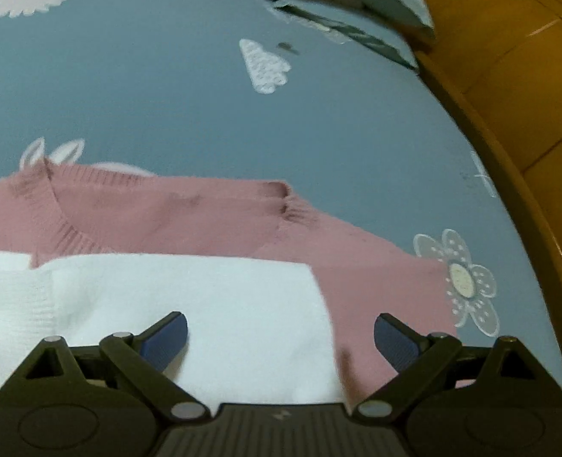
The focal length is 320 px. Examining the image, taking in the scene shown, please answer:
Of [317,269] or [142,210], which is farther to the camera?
[317,269]

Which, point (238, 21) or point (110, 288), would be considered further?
point (238, 21)

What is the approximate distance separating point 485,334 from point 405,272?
159 mm

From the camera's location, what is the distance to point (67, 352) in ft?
0.234

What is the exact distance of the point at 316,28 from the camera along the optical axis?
59.1 cm

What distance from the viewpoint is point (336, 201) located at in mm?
295

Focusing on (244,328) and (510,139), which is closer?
(244,328)

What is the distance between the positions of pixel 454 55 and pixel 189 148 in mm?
800

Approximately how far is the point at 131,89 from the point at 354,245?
0.811ft

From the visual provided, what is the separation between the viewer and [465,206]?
1.455 feet

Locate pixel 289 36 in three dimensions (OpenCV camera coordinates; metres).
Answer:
(0.016, -0.337, 0.487)

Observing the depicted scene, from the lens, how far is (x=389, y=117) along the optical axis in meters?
0.473

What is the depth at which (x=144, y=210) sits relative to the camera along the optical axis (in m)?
0.196

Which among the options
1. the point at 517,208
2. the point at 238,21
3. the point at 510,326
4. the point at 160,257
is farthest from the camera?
the point at 517,208

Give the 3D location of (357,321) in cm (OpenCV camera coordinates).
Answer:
(5.4, 6.5, 21.3)

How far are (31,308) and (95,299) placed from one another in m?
0.038

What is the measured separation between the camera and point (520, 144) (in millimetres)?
530

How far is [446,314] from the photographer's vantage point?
26.1 centimetres

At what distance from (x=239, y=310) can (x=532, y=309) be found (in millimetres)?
513

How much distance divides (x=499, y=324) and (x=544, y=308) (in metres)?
0.241

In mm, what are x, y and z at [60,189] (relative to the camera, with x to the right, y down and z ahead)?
(-146, -28, 173)

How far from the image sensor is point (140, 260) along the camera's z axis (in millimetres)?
164

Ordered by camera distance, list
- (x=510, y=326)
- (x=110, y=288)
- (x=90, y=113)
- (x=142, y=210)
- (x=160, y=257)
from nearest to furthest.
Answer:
(x=110, y=288), (x=160, y=257), (x=142, y=210), (x=90, y=113), (x=510, y=326)
